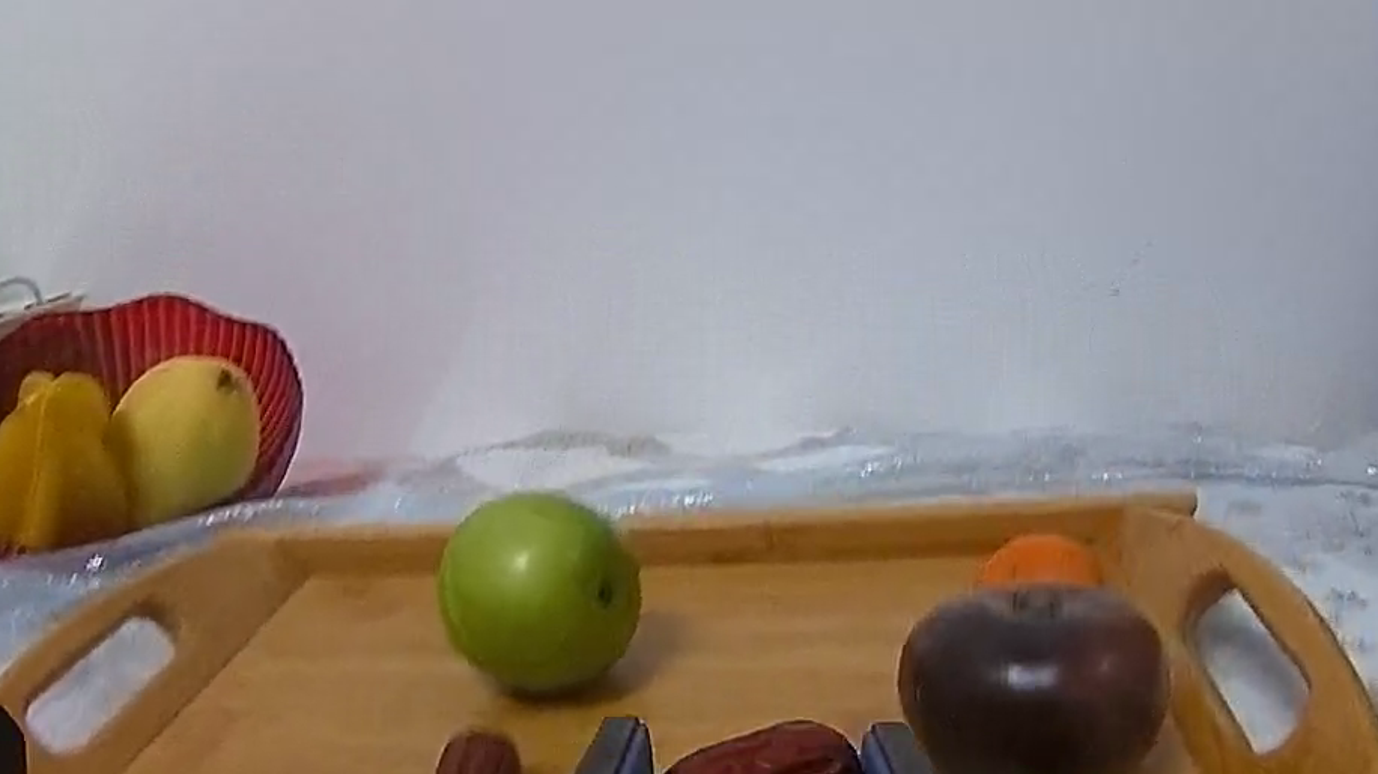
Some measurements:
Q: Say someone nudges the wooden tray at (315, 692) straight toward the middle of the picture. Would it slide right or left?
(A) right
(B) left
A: A
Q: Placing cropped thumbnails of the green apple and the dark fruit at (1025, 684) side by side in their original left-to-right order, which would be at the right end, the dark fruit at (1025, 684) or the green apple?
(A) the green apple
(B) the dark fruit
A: B
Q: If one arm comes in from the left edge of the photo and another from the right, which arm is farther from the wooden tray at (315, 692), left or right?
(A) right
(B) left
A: A
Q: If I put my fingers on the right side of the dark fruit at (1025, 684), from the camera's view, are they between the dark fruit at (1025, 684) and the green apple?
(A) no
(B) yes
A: A
